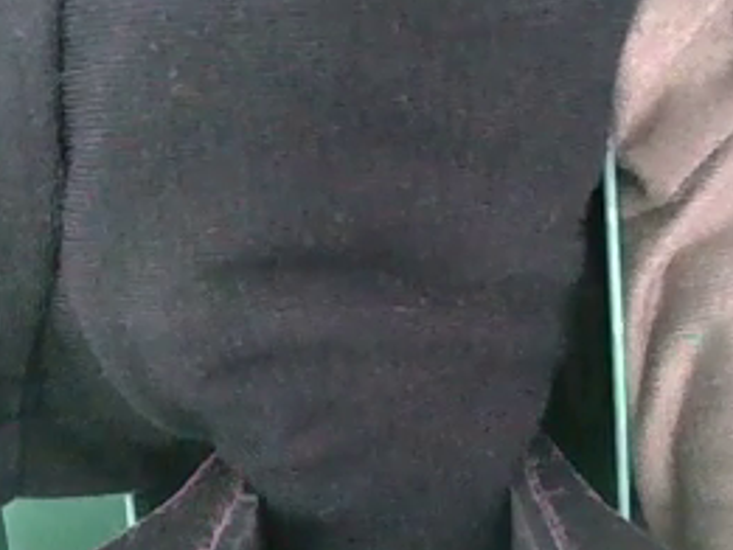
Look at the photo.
the surface at x=268, y=472 to the surface at x=506, y=46 dist: 5 cm
depth margin the surface at x=689, y=88 over the surface at x=259, y=366: 4 cm
Euclidean the surface at x=338, y=520–the surface at x=678, y=161: 7 cm
range to the surface at x=268, y=472: 11 cm
depth to the surface at x=506, y=46: 10 cm
camera range to the surface at x=686, y=102: 14 cm
the surface at x=678, y=161 depth from viewpoint: 14 cm
